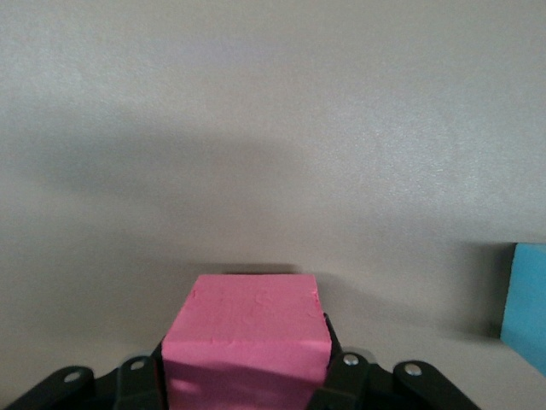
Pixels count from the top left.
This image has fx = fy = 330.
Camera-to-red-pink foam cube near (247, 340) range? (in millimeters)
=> 112 millimetres
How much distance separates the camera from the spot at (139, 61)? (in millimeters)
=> 173 millimetres
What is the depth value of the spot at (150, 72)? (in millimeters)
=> 173 millimetres
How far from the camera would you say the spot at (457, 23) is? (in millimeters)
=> 167 millimetres
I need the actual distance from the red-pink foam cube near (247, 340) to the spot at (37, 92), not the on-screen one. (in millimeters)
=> 172 millimetres
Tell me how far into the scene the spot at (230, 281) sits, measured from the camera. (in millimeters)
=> 161 millimetres
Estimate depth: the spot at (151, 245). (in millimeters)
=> 187 millimetres
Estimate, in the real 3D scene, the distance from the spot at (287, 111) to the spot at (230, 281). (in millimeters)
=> 92 millimetres
